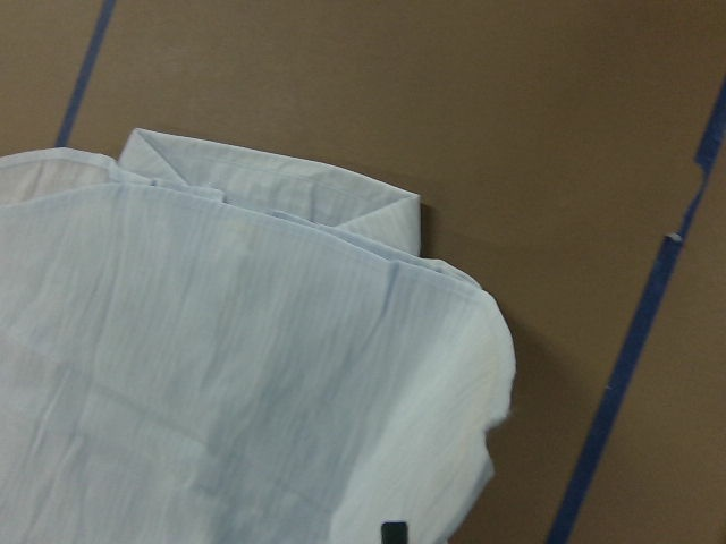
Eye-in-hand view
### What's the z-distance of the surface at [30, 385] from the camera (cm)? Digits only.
36.6

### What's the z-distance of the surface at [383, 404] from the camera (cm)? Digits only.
30.7

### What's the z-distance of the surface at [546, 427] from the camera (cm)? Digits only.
28.9

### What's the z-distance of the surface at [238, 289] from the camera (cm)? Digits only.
33.5

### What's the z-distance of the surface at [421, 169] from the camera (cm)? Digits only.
31.3

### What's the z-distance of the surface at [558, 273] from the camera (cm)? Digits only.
29.2

